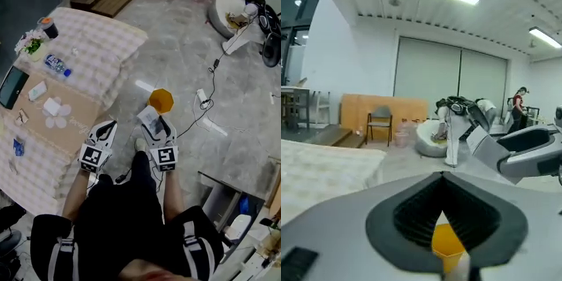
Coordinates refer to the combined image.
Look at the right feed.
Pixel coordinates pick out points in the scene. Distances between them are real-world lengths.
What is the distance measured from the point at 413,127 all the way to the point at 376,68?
162.4cm

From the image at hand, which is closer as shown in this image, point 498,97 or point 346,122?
point 346,122

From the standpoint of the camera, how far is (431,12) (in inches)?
74.30

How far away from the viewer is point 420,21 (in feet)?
7.623

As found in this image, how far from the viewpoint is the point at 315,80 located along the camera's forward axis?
100.07 inches

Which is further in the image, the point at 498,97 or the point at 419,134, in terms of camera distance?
the point at 498,97

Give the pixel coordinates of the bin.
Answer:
(446, 239)

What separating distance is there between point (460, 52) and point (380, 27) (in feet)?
7.297

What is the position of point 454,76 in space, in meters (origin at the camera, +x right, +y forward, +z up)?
(0.882, 3.218, 1.707)

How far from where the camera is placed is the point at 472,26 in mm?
2228

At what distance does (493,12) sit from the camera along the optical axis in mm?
1536

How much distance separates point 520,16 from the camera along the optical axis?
137.2cm

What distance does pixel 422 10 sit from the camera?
186.3 cm

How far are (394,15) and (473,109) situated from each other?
2.741 meters

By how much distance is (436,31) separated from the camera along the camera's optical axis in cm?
253.9

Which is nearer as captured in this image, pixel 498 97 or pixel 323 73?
pixel 323 73

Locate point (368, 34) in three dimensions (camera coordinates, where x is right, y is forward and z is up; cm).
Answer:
(-134.3, 239.9, 234.9)

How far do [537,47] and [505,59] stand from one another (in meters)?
1.111
